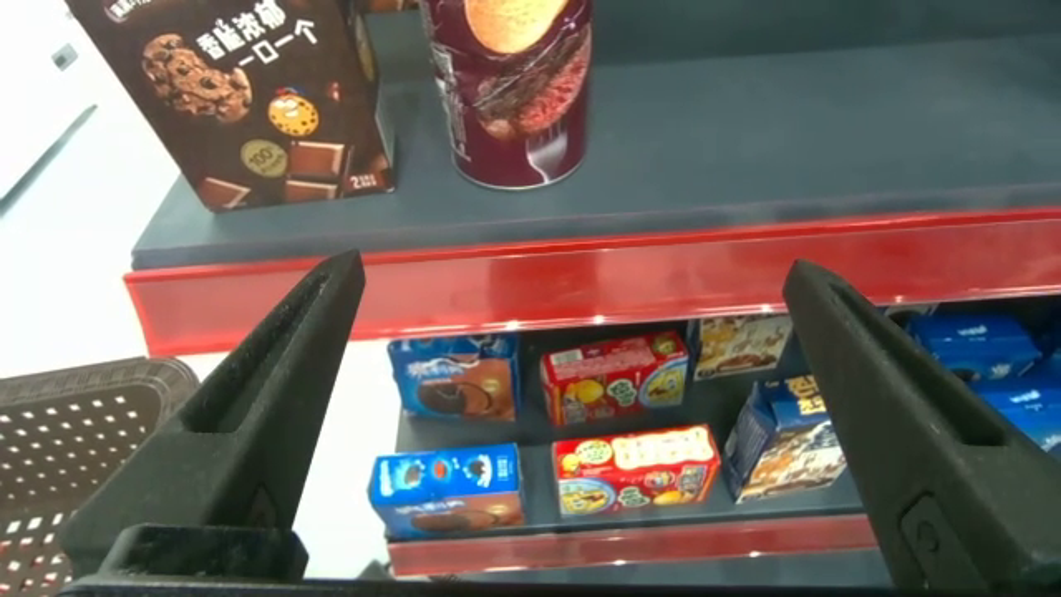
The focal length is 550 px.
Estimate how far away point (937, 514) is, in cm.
7.9
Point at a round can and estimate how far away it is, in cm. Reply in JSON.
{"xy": [509, 43], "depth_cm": 20.2}
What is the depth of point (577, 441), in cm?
52.3
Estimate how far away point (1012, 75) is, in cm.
29.6
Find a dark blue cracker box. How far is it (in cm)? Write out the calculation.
Pixel: (443, 491)
Edge pixels: (370, 499), (518, 486)
Size in the image = sqrt((518 - 370)**2 + (499 - 486)**2) = 149 px
Real size ~ 13.6 cm
Distance = focal length * real size / size in the image = 550 * 13.6 / 149 = 50.2 cm
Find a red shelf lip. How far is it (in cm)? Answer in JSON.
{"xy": [813, 533], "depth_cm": 55.7}
